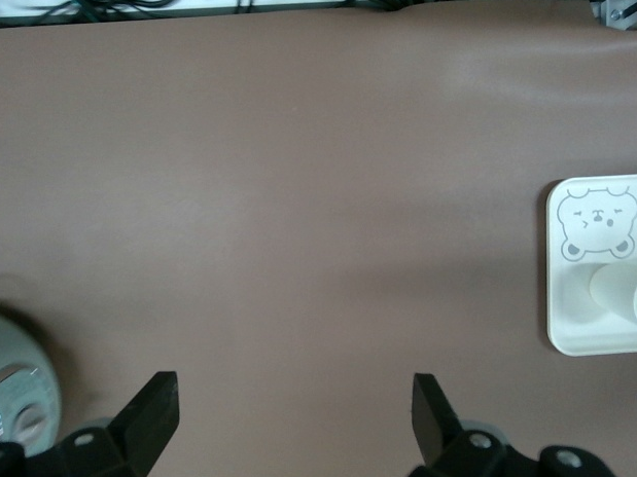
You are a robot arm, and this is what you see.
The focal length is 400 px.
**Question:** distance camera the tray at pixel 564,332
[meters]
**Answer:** 0.497 m

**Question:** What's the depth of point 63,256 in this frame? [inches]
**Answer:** 19.1 in

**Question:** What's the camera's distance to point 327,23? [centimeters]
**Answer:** 47.6 cm

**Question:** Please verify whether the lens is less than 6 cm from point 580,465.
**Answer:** nope

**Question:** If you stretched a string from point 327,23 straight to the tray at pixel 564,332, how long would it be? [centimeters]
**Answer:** 48.1 cm

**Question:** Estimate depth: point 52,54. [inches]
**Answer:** 18.6 in

